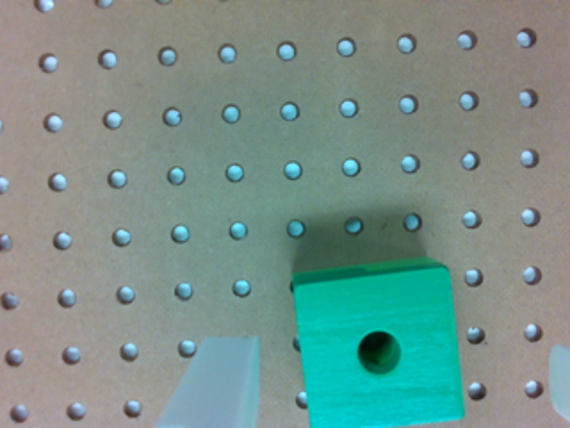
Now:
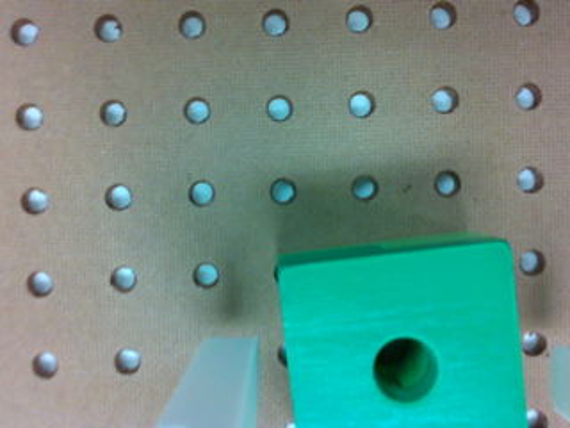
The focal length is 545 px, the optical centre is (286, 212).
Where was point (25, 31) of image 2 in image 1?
[112, 117]
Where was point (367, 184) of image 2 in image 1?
[356, 223]
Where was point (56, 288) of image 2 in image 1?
[136, 297]
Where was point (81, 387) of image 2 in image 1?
[154, 368]
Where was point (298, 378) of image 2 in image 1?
[307, 359]
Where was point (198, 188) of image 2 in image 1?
[235, 226]
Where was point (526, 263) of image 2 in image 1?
[469, 277]
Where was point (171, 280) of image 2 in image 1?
[217, 292]
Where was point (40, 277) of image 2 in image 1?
[124, 290]
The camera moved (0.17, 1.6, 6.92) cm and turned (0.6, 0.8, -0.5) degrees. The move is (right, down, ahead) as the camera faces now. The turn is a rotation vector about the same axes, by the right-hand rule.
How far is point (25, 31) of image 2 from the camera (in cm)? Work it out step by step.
Same point in image 1: (112, 117)
Lens distortion: small
With the camera's turn undone = (112, 117) rotated by (-0.6, -0.8, 0.5) degrees = (105, 121)
Parallax in y = 121 − 31 = 90 px
Pixels from centre = 121 − 212 = -91 px
Depth = (focal length × move down − pixels from centre × move ahead) / parallax = (545 × 1.6 − (-91) × 6.92) / 90 = (872 − (-629.72)) / 90 = 1501.72 / 90 = 16.7 cm
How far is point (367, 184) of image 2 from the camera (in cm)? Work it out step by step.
Same point in image 1: (356, 223)
Lens distortion: small
With the camera's turn undone = (356, 223) rotated by (-0.6, -0.8, 0.5) degrees = (348, 229)
Parallax in y = 229 − 184 = 45 px
Pixels from centre = 229 − 212 = 17 px
Depth = (focal length × move down − pixels from centre × move ahead) / parallax = (545 × 1.6 − 17 × 6.92) / 45 = (872 − 117.64) / 45 = 754.36 / 45 = 16.8 cm
